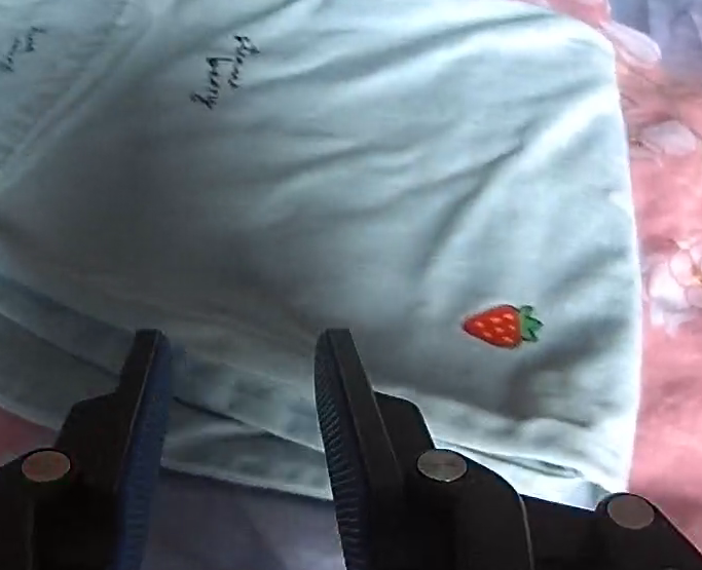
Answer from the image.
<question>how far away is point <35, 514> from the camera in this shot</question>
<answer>0.067 metres</answer>
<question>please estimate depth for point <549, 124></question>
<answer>0.210 metres</answer>
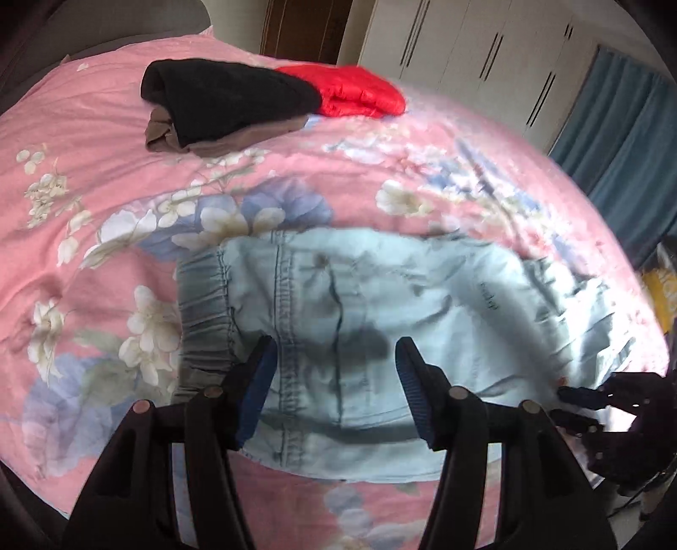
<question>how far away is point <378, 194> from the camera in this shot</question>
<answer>0.290 metres</answer>
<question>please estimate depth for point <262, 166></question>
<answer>0.280 metres</answer>
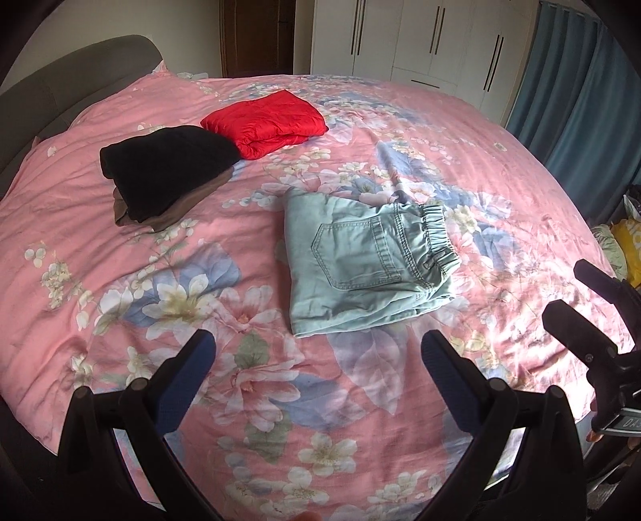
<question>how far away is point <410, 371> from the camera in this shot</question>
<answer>0.258 metres</answer>
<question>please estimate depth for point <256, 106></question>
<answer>0.502 metres</answer>
